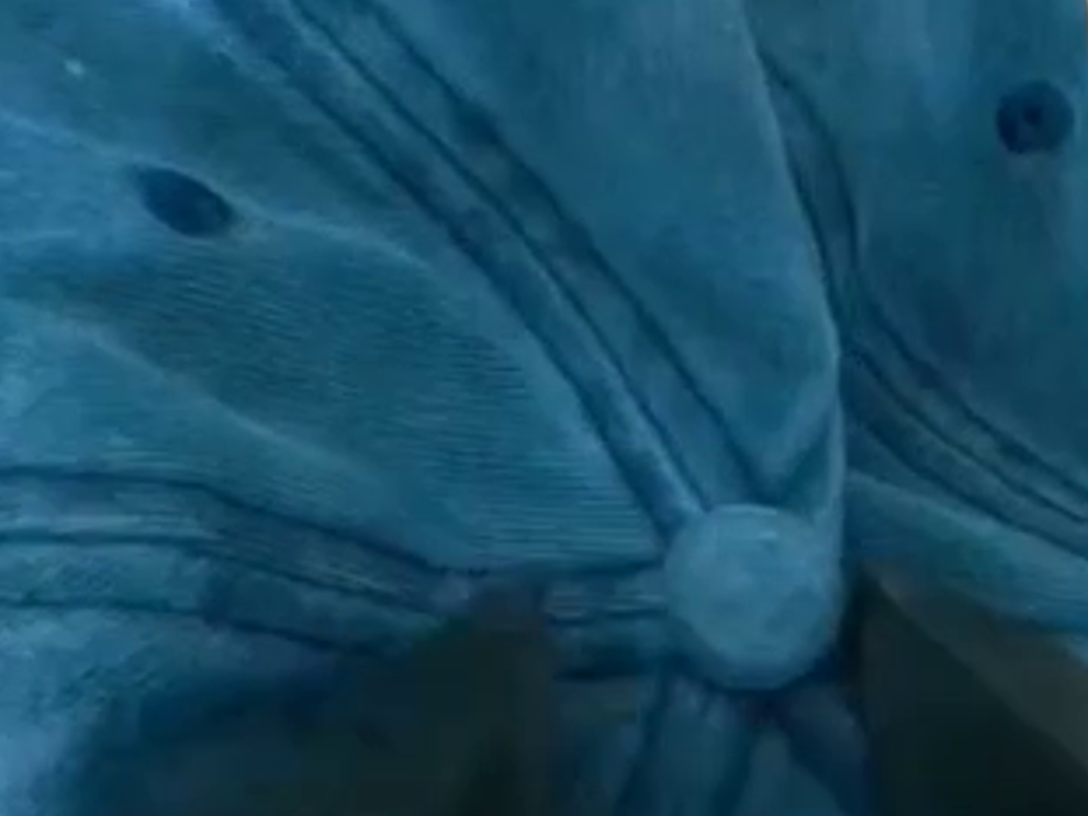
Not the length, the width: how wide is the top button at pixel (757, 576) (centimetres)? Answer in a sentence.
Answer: Side to side, the width of the top button at pixel (757, 576) is about 1.6 centimetres.
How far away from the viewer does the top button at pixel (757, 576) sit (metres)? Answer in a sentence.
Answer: In this image, the depth of the top button at pixel (757, 576) is roughly 0.104 metres.
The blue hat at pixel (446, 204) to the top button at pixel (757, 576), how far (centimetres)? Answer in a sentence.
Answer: The 3D distance between the blue hat at pixel (446, 204) and the top button at pixel (757, 576) comes to 4.6 centimetres.
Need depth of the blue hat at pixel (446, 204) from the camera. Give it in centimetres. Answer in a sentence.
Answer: The distance between the lens and the blue hat at pixel (446, 204) is 10.9 centimetres.
